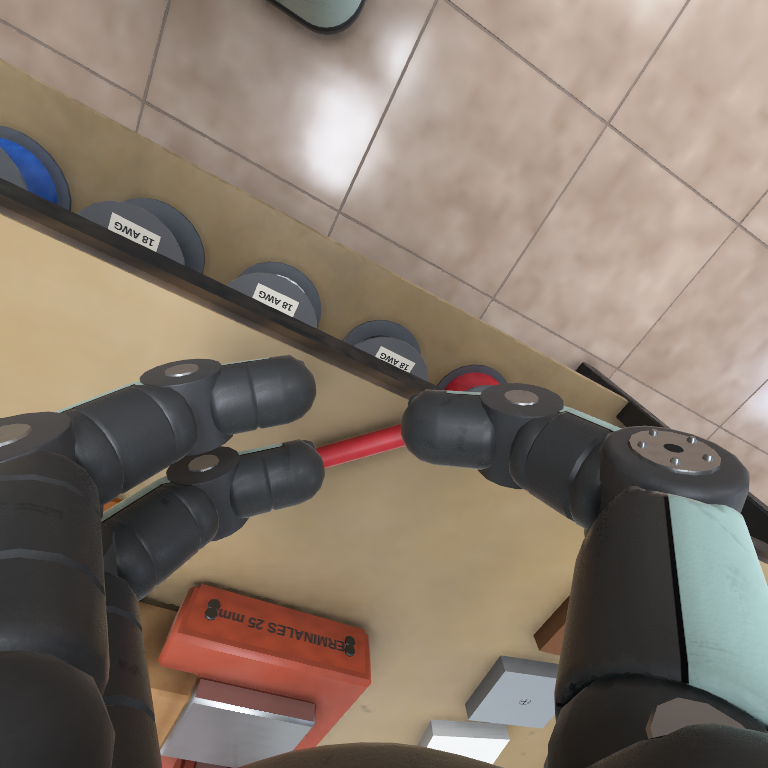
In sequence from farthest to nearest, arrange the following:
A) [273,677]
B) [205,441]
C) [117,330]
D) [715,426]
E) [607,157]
[715,426] > [607,157] > [273,677] > [117,330] > [205,441]

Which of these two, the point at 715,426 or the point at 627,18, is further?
the point at 715,426

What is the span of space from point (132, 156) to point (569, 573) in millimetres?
814

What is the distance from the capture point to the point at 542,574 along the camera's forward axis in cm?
29.4

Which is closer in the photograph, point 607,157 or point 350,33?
point 350,33

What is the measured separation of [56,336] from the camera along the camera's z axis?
197 millimetres

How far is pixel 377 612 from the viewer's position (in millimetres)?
302

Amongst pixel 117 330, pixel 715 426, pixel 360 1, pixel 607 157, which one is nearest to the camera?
pixel 117 330

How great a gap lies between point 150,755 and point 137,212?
0.704 meters

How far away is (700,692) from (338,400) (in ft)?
0.610

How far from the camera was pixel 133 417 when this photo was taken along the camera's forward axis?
9.5 cm

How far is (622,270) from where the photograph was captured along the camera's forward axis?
1015mm

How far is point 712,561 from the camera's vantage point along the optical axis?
0.063 metres

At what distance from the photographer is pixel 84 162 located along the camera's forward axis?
66.1 cm

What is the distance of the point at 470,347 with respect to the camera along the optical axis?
843 mm

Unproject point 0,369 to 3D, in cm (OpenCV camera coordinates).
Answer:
(-18.7, -0.7, 20.3)

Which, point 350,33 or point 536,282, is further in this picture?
point 536,282

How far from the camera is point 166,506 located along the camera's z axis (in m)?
0.110

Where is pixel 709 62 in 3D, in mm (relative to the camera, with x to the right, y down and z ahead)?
(654, -646, 836)

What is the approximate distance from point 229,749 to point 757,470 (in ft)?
5.505

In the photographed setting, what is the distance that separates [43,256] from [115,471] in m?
0.148

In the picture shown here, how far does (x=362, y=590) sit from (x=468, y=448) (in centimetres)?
21.4

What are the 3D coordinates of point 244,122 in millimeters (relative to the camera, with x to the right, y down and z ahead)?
(-280, -524, 834)
